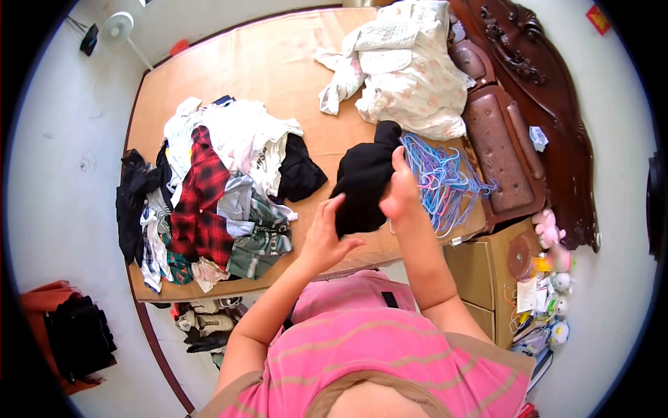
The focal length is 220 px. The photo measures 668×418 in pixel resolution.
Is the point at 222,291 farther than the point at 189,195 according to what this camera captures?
Yes

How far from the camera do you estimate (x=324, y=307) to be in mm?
401

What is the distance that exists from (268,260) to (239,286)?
18.2cm

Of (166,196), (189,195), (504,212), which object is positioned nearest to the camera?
(189,195)

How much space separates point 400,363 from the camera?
192 mm

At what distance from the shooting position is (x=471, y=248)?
0.909 metres

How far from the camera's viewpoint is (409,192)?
312 mm

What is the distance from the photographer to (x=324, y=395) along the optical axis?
0.561 feet

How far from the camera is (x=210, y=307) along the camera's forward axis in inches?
35.69

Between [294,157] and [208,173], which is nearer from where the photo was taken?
[208,173]

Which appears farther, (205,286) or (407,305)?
(205,286)

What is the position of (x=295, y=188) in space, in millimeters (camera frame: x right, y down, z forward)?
(-158, -72, 854)

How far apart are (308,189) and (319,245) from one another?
53.6cm

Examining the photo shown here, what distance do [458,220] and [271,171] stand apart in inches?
34.33

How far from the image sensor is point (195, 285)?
2.557 ft

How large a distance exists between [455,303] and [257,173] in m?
0.833

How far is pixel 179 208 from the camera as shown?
0.657 m

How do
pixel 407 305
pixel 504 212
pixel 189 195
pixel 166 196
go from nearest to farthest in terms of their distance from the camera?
1. pixel 407 305
2. pixel 189 195
3. pixel 166 196
4. pixel 504 212

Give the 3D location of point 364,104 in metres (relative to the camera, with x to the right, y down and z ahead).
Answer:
(0.136, -0.473, 0.917)

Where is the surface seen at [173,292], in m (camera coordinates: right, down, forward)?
(-0.791, 0.422, 0.765)

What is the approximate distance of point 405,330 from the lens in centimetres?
25.3

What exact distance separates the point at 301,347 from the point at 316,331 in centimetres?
3.5

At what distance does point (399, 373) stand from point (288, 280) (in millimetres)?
247
